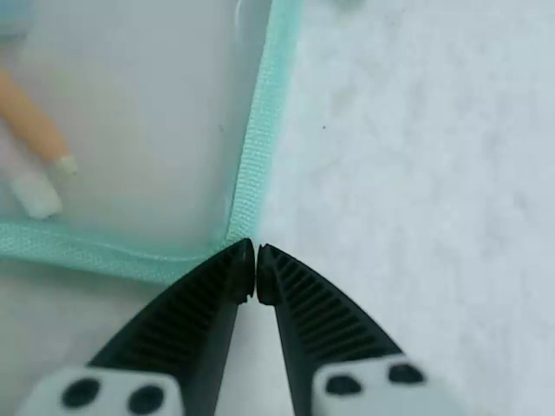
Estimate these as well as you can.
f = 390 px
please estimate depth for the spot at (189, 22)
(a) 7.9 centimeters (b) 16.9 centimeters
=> b
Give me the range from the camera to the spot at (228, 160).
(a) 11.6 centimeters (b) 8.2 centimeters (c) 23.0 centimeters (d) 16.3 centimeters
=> d
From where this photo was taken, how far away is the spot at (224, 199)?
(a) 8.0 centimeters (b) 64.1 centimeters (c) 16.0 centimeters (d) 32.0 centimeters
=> c
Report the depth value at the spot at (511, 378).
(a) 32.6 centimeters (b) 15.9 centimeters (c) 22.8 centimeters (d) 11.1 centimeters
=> b
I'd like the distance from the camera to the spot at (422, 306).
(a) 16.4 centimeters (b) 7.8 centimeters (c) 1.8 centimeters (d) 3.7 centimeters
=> a
